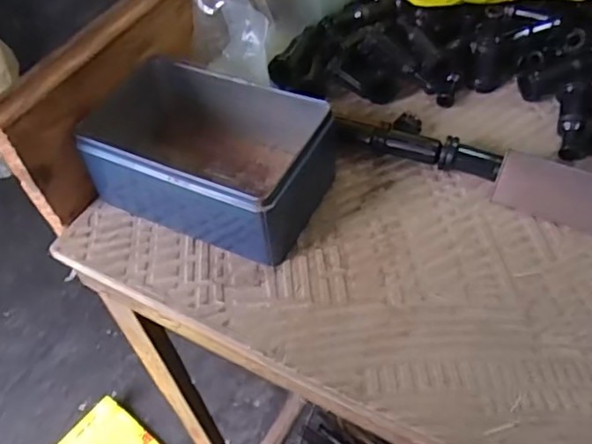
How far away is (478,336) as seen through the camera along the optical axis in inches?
13.31

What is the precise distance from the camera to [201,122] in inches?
18.36

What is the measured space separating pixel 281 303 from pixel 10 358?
108.8cm

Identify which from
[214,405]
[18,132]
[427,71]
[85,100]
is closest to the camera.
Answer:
[18,132]

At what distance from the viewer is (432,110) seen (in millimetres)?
464

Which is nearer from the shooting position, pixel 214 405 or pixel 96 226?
pixel 96 226

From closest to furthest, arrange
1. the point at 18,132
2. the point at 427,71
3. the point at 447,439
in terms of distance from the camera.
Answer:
1. the point at 447,439
2. the point at 18,132
3. the point at 427,71

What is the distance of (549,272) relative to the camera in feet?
1.190

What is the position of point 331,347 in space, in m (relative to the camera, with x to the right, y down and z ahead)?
(0.020, 0.072, 0.341)

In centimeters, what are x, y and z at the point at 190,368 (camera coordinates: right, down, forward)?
(-20.8, 28.9, 118.0)

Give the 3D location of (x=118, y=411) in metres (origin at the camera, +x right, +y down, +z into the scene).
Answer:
(-0.336, 0.359, 1.131)

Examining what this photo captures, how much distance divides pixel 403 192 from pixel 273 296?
0.389 ft

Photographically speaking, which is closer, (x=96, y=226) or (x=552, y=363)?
(x=552, y=363)

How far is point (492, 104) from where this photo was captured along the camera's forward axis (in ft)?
1.526

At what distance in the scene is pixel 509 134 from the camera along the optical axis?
444 mm

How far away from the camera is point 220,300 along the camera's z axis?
36.7 centimetres

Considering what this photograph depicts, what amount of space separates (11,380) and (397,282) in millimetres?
1110

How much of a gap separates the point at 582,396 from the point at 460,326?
0.071 metres

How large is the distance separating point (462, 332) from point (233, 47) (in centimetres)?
26.3

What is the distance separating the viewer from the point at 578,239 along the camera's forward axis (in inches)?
14.74

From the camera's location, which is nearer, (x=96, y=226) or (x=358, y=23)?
(x=96, y=226)

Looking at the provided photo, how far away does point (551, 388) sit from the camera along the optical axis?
316mm

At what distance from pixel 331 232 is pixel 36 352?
42.00 inches
